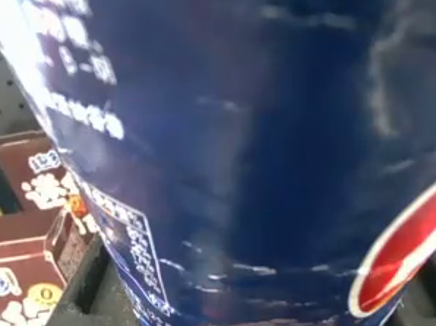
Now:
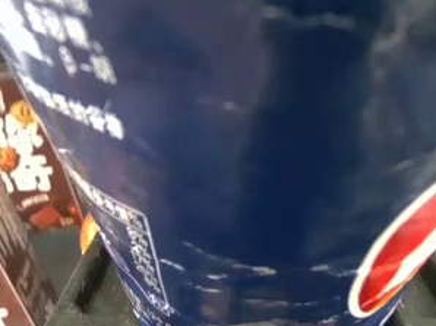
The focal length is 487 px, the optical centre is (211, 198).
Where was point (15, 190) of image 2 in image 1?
[87, 232]
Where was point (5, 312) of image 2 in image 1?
out of view
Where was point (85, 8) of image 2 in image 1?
on the gripper
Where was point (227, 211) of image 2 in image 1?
on the gripper
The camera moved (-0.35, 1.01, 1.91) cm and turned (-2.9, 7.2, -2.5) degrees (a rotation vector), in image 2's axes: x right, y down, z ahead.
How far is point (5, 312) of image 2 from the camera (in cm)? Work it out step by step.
In image 1: out of view, so can't triangulate
Depth by eye ≈ 27.4 cm
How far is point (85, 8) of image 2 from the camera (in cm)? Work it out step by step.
In image 1: it moves with the camera, so can't triangulate
Depth by eye ≈ 3.4 cm
